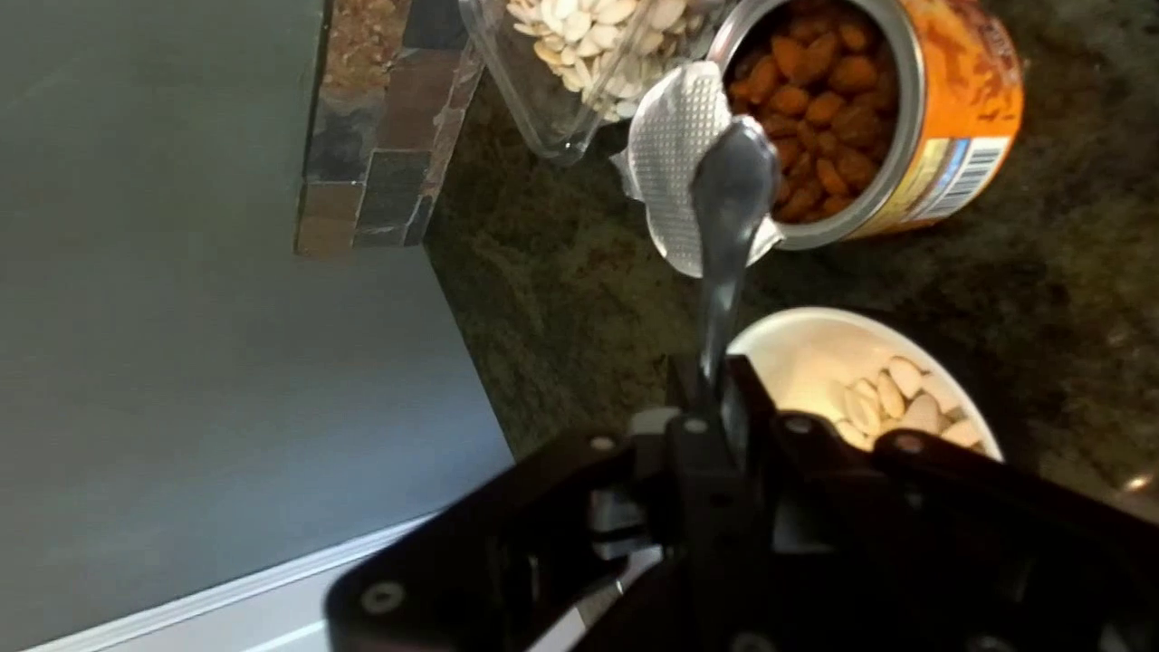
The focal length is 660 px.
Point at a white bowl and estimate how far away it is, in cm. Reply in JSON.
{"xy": [801, 357], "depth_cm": 24.7}
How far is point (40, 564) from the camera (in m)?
0.97
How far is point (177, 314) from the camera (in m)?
0.61
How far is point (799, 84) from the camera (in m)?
0.22
